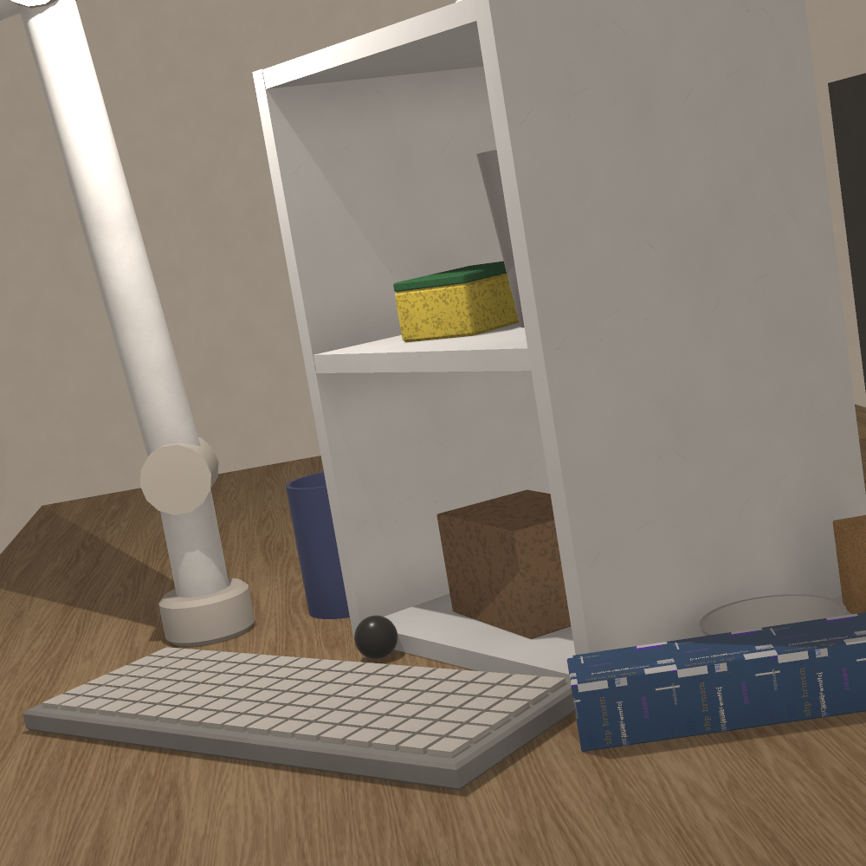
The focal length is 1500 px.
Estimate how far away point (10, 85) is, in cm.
338.0
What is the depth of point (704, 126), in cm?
89.8
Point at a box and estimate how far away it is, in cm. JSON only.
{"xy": [506, 564], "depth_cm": 96.3}
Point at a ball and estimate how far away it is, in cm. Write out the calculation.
Location: (376, 636)
Endpoints: (354, 637), (397, 637)
Apparent size = 397 − 354 = 43 px
Actual size ≈ 2.8 cm
Distance from the camera = focal length × actual size ÷ apparent size = 1500 × 2.8 ÷ 43 = 97.7 cm
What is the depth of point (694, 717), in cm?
78.4
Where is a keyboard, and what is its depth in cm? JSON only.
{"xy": [314, 713], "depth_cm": 87.0}
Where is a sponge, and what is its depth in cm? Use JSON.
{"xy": [455, 303], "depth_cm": 97.2}
